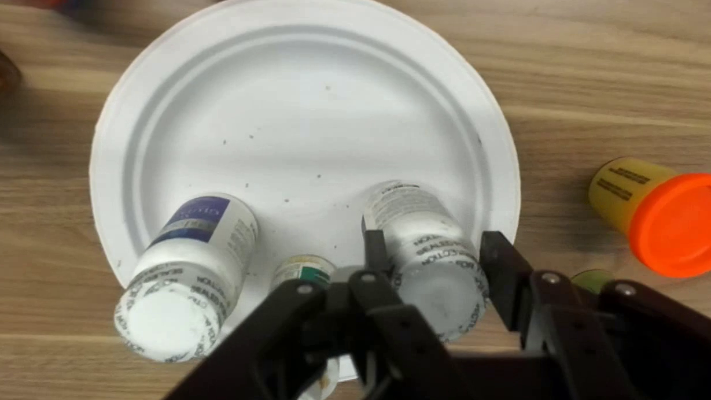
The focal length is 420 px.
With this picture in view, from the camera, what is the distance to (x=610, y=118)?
8.94 inches

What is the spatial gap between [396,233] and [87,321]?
0.215 metres

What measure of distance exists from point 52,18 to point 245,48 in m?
0.092

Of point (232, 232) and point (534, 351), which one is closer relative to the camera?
point (534, 351)

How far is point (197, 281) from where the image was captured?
16.6cm

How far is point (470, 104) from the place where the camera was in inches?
8.12

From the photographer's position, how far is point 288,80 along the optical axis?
214 mm

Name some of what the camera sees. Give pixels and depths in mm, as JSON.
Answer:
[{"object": "white bottle", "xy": [404, 205], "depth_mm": 194}]

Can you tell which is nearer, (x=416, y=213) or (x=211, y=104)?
(x=416, y=213)

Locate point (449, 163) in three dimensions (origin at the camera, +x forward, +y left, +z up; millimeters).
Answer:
(229, -51, 20)

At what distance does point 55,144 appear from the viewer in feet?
0.731

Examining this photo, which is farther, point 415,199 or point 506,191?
point 506,191

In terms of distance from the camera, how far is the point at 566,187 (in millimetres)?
242

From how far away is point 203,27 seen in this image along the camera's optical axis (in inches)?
7.57

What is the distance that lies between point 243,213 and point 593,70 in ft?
0.645

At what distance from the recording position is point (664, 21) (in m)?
0.210

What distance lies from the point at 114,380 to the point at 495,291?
26.3 cm

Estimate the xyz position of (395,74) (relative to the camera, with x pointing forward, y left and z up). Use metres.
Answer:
(0.207, -0.020, 0.061)
